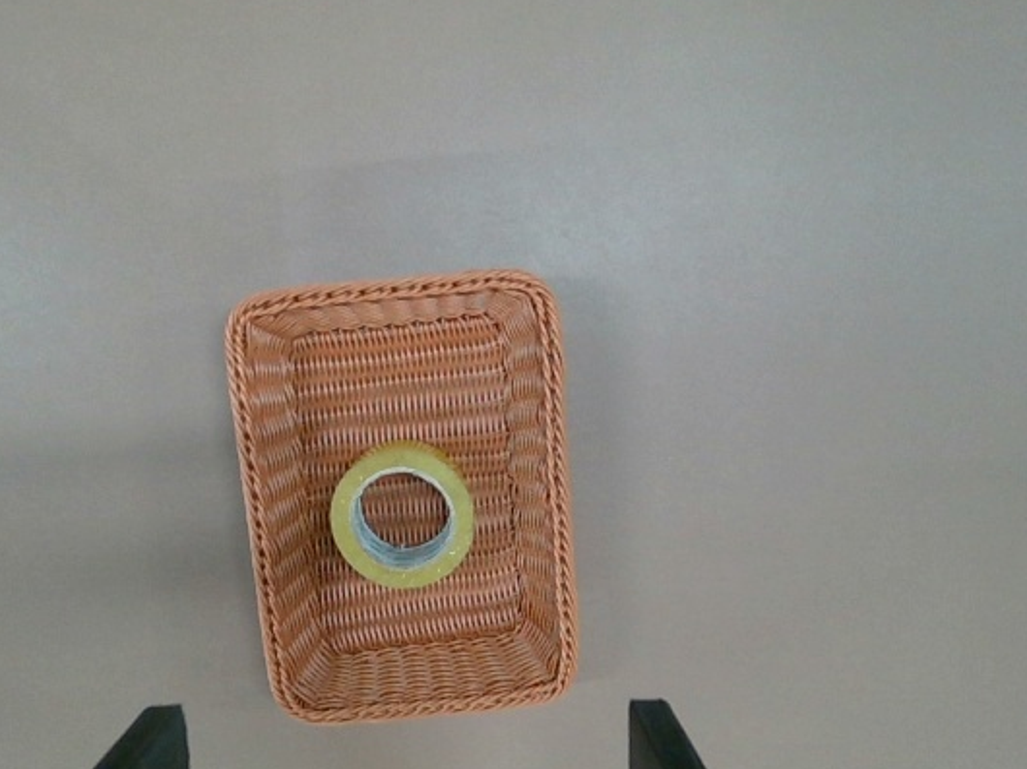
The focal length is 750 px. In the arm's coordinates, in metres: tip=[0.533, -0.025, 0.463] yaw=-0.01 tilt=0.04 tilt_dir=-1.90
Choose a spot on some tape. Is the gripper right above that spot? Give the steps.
Tape: pixel (400, 566)
Going straight down, the gripper lands at: (446, 428)
Offset right in the picture: about -0.039 m
Offset up in the picture: about -0.107 m
Picture right, in the arm's axes = (cos(yaw), sin(yaw)) = (cos(-0.01), sin(-0.01)) = (1.000, -0.010)
Picture up, in the arm's axes = (-sin(yaw), cos(yaw)) = (0.010, 1.000)
Move = offset right * picture right + offset up * picture up = -0.039 * (1.000, -0.010) + (-0.107) * (0.010, 1.000) = (-0.040, -0.107) m
Target = tip + move = (0.533, -0.025) + (-0.040, -0.107) = (0.493, -0.132) m
Length of the move = sqrt((-0.040)^2 + (-0.107)^2) = 0.114 m
Lined up (within 0.02 m)? 0.114 >= 0.02, so no
